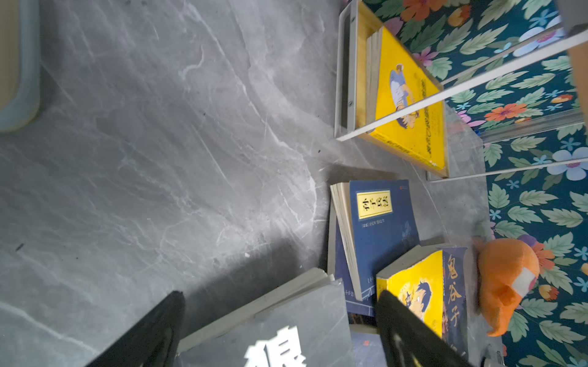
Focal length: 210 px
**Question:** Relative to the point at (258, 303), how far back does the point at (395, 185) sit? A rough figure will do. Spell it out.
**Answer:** fifteen centimetres

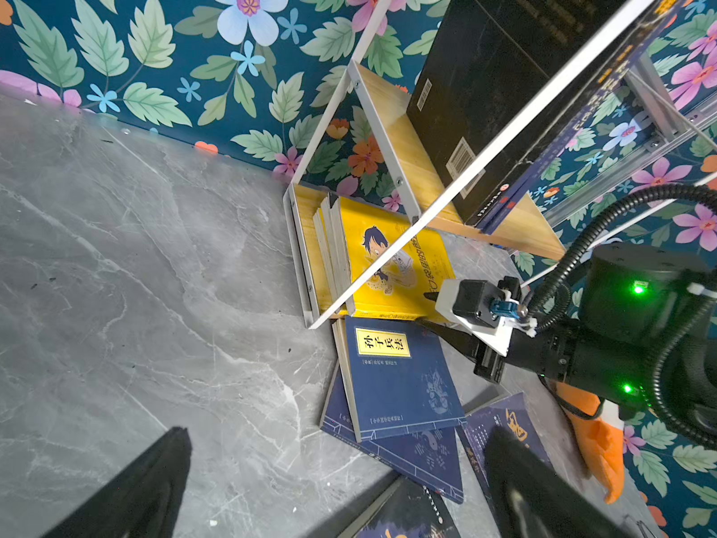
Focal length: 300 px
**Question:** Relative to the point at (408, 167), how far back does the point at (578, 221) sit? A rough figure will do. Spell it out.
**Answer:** fifty-seven centimetres

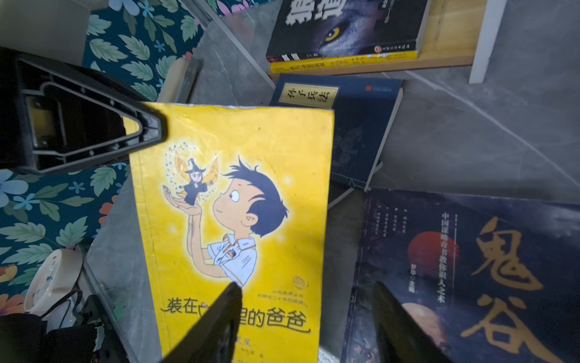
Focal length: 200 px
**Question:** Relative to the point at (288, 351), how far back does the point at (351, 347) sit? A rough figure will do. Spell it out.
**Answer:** four centimetres

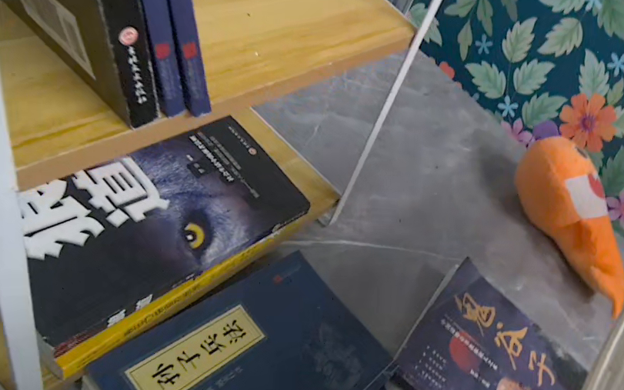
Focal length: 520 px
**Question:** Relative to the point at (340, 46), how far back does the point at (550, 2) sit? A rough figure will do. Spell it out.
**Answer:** forty-two centimetres

